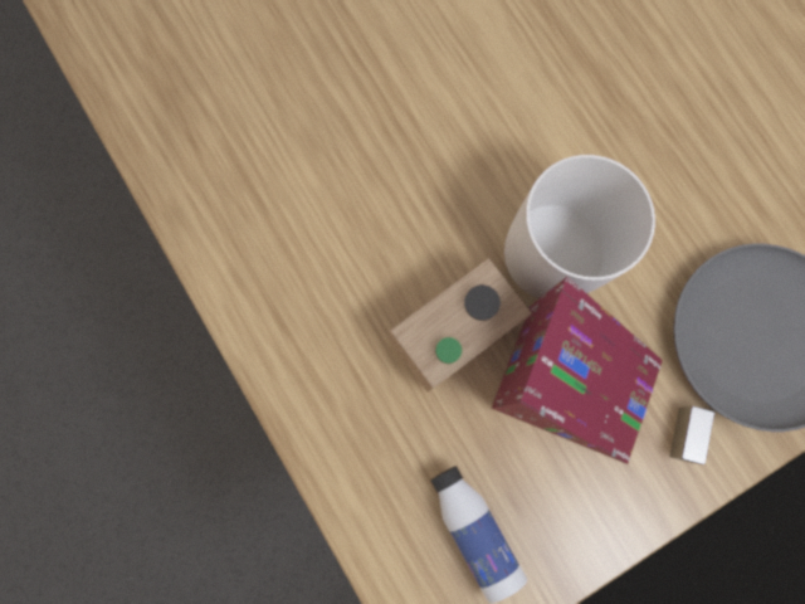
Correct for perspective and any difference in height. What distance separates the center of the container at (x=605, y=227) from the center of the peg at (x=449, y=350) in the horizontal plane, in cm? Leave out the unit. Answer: 17
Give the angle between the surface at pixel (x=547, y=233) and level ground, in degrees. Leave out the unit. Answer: 0
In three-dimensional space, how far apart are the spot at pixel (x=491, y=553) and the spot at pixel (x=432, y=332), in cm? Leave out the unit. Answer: 21
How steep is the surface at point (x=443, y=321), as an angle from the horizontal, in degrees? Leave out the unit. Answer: 0
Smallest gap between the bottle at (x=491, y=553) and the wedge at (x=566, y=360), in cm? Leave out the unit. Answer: 7
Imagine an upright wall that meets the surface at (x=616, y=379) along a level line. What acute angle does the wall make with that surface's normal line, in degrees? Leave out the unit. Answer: 45
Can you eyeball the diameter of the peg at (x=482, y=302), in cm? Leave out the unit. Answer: 3
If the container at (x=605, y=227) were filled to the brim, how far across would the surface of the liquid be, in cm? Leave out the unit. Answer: 11
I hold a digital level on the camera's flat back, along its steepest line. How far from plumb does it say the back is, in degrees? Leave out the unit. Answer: 79
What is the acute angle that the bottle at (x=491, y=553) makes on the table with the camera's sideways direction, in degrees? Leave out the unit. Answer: 61
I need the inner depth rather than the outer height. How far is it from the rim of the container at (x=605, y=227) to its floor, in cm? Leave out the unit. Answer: 13
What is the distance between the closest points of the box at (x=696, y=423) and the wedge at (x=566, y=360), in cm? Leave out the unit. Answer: 3
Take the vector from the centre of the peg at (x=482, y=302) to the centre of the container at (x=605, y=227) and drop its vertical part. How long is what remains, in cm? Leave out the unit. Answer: 11
